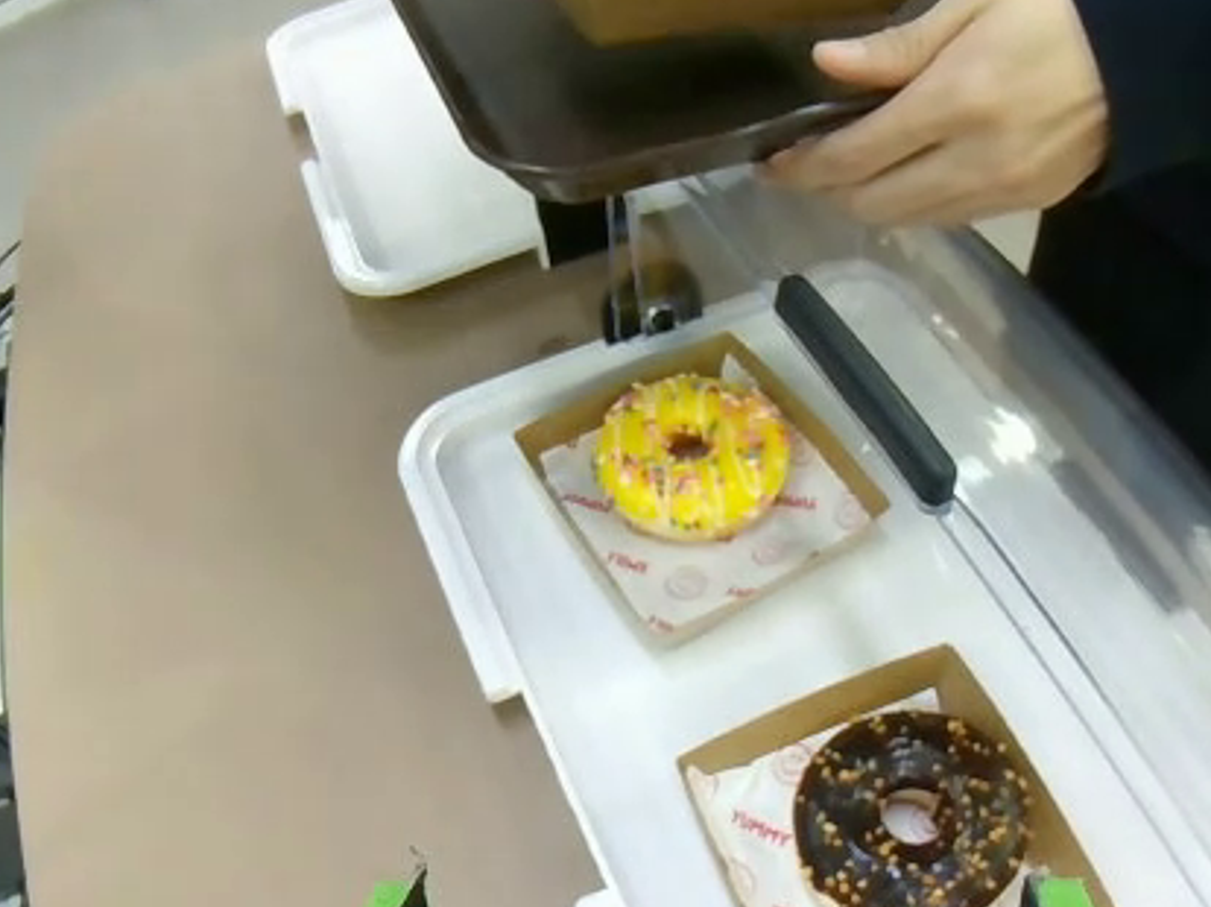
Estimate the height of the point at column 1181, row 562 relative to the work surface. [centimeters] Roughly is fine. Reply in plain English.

It's 18 centimetres up.

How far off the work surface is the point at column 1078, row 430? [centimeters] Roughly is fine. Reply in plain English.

Its height is 17 centimetres.

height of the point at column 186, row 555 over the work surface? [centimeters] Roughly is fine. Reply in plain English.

It's 0 centimetres up.

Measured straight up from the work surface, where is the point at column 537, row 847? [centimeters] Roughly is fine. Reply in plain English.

It's 0 centimetres up.

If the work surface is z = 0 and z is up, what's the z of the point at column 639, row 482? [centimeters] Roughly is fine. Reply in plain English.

Its height is 3 centimetres.

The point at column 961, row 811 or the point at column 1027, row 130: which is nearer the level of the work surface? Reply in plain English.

The point at column 961, row 811 is lower.

